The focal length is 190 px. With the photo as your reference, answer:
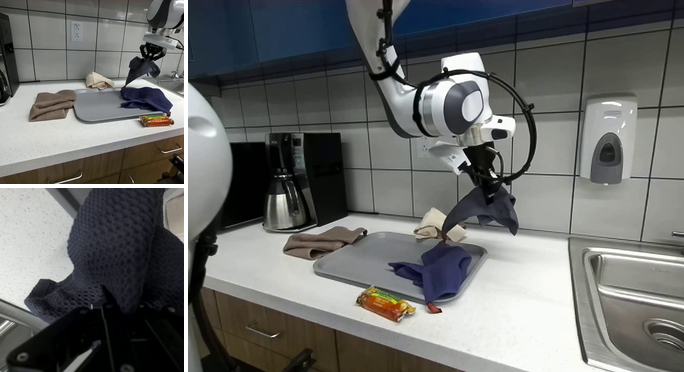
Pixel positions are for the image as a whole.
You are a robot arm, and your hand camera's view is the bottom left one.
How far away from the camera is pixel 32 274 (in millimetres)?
338

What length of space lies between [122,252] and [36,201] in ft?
0.625

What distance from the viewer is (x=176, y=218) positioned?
333 millimetres

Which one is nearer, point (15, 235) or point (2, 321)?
point (15, 235)

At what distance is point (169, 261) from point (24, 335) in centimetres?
46.9

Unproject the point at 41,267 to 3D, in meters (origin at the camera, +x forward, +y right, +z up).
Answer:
(0.333, -0.092, 0.022)

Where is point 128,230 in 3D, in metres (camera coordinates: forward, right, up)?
(0.119, 0.023, 0.031)

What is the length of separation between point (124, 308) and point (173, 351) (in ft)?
0.155

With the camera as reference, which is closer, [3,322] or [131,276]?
[131,276]

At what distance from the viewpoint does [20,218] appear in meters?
0.265

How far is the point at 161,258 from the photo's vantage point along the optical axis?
0.142m

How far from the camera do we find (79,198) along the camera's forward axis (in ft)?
0.884

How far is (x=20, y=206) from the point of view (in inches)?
10.07

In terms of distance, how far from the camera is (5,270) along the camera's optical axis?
1.031 ft

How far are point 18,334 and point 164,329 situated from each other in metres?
0.523

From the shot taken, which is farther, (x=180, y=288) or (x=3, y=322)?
(x=3, y=322)

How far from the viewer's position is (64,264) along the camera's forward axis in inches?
13.49

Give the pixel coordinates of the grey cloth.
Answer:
(115,246)
